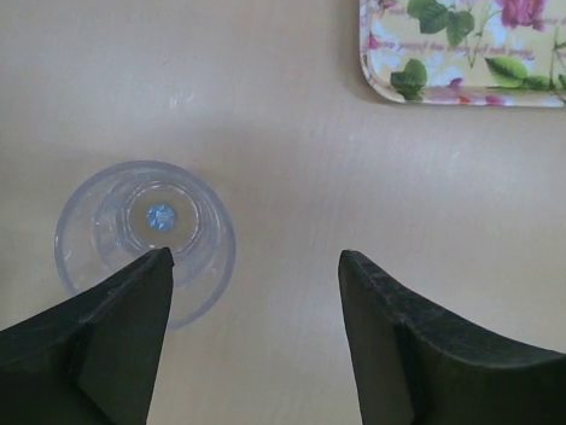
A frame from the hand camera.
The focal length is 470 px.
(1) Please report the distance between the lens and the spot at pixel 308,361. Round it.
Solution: Roughly 26 centimeters.
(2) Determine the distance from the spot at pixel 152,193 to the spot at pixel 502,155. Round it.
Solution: Roughly 19 centimeters.
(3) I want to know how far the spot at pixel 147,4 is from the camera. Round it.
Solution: Roughly 22 centimeters.
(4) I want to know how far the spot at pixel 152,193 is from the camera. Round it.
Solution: Roughly 24 centimeters.
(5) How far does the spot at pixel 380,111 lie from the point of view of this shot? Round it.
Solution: Roughly 25 centimeters.
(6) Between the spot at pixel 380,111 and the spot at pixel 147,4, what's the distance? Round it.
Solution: Roughly 13 centimeters.
